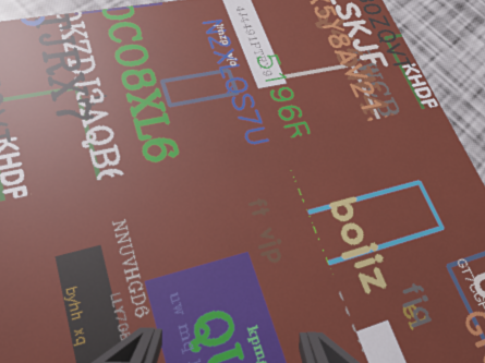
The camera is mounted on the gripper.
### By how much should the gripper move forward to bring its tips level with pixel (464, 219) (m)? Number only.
0.049

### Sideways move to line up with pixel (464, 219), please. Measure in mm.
right 76

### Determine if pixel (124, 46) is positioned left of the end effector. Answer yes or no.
Yes

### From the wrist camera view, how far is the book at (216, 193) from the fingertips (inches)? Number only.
1.8

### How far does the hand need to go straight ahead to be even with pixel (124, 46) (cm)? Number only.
6.1

